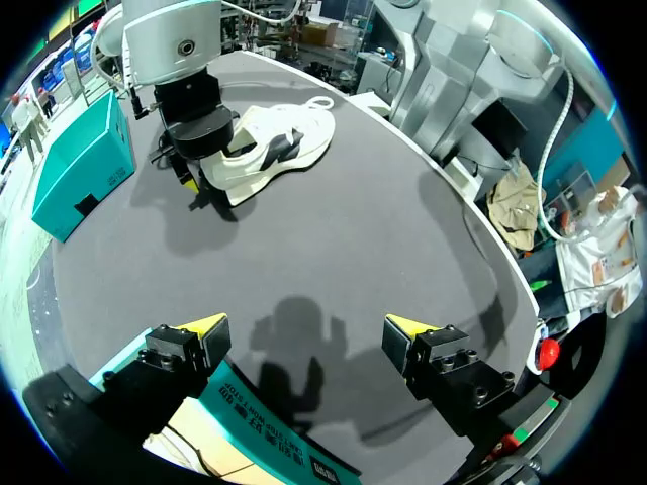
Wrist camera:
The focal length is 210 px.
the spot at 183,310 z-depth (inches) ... 11
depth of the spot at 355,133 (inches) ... 19
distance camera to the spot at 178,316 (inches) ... 10
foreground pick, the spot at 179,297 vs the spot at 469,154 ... spot at 179,297
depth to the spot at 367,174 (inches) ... 17
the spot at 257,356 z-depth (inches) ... 10
